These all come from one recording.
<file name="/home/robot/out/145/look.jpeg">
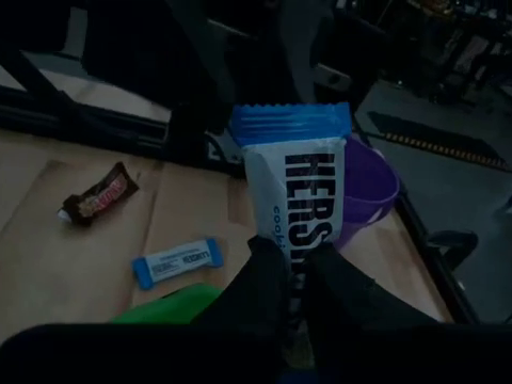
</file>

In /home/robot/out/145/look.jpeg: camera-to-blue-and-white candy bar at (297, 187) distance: 0.095 meters
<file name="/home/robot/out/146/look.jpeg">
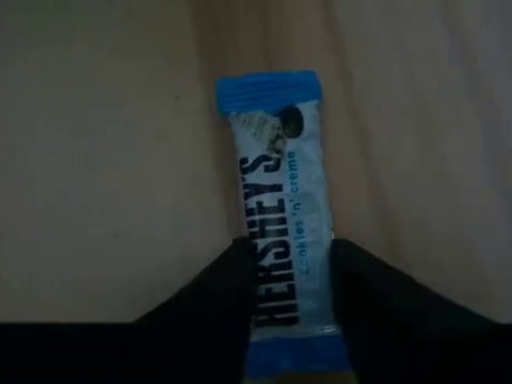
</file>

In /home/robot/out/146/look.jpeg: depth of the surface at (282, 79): 0.098 meters
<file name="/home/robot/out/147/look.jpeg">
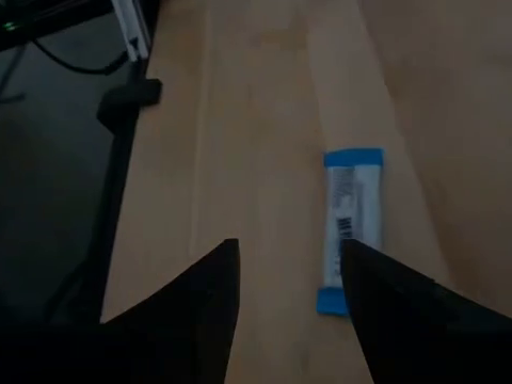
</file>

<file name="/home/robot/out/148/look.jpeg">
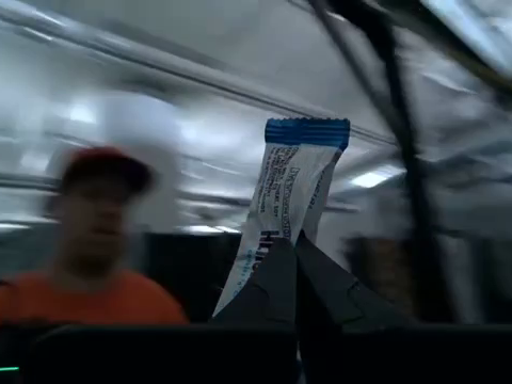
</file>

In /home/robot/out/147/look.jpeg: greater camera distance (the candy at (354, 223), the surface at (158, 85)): The surface at (158, 85)
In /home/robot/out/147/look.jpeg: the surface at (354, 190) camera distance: 0.185 meters
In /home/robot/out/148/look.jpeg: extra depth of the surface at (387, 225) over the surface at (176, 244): 2.578 meters
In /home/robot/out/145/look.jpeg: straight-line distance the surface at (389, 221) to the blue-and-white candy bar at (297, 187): 0.509 meters
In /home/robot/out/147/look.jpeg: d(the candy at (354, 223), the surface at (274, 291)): 0.054 meters
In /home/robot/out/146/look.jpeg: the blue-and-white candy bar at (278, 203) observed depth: 0.094 meters
